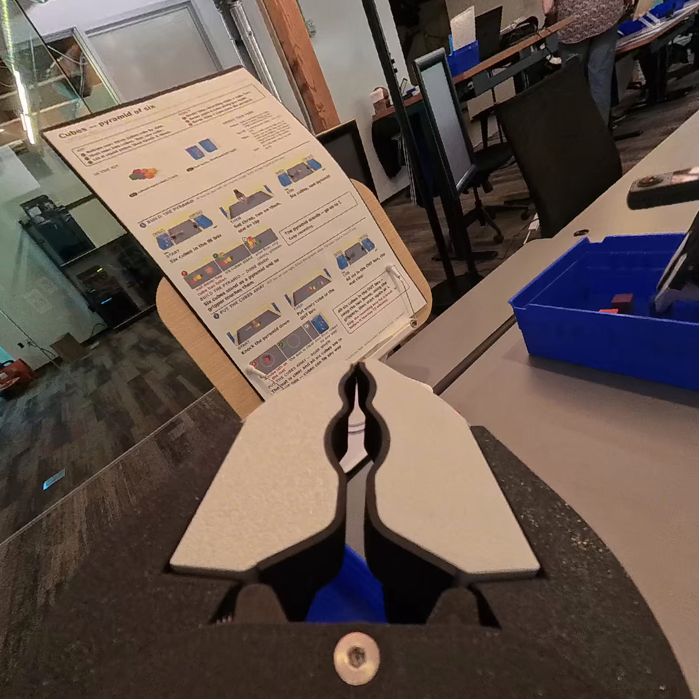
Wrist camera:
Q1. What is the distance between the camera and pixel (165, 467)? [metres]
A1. 2.226m

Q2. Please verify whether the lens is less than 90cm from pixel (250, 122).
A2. yes

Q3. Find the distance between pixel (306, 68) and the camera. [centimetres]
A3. 285.3cm

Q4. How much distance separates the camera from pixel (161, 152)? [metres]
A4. 0.507m

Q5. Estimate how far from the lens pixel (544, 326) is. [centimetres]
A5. 55.4cm

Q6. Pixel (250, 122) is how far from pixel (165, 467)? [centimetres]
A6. 215.6cm

